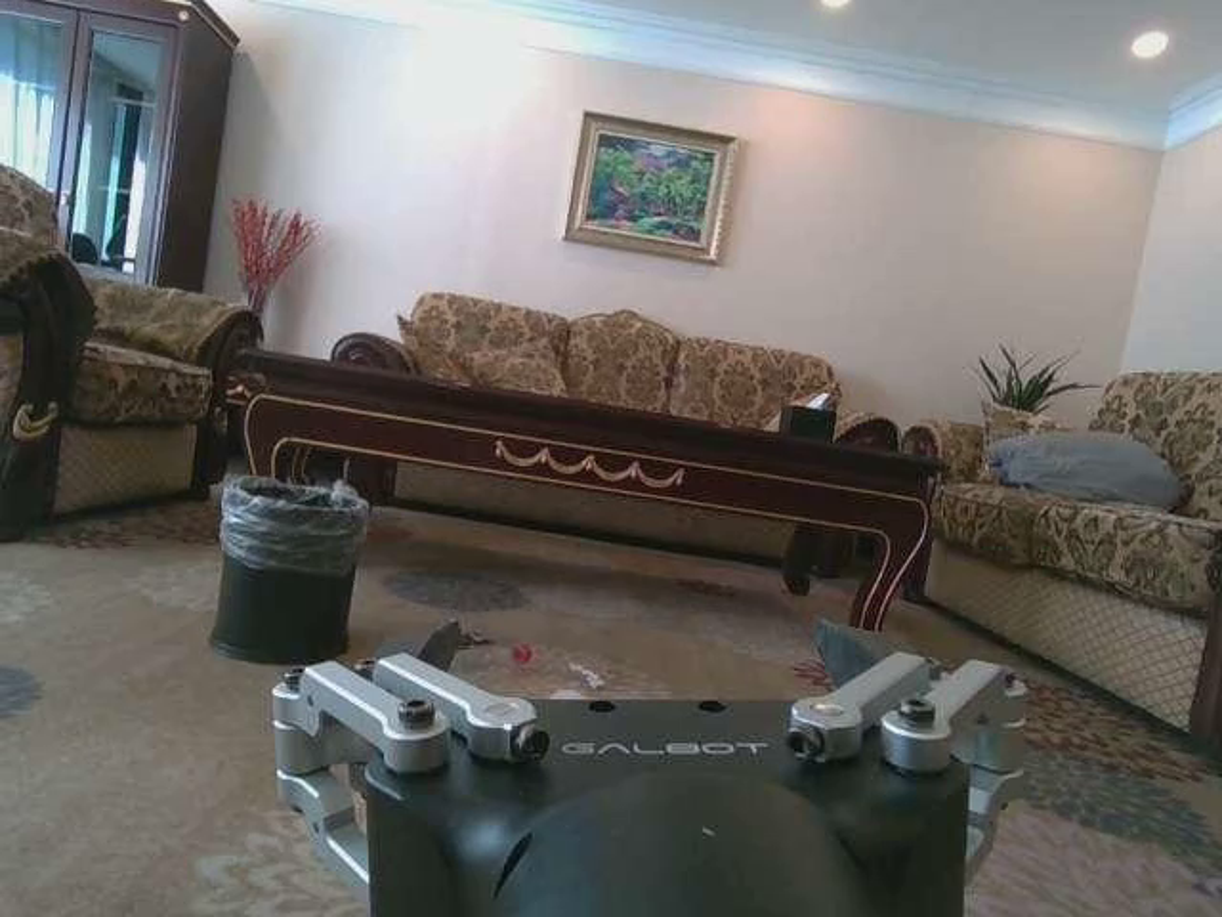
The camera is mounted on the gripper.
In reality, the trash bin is 201 mm wide.
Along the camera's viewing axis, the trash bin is 1192 mm out.
